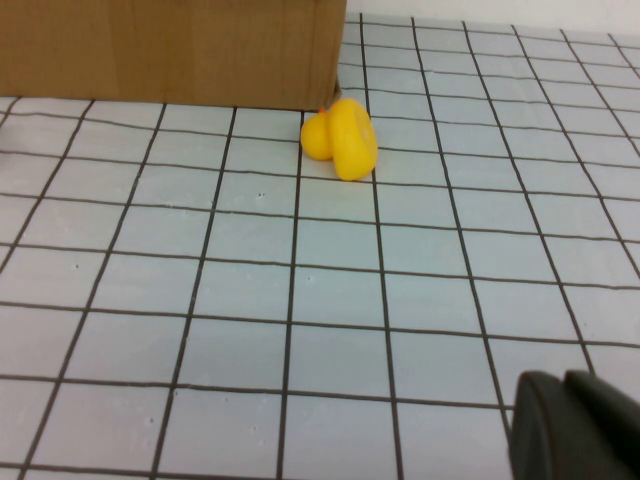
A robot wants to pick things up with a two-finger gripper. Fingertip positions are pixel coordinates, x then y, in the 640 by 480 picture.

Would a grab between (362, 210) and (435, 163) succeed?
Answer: No

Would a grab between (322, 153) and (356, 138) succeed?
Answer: No

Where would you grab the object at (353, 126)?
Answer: [[296, 173], [388, 128]]

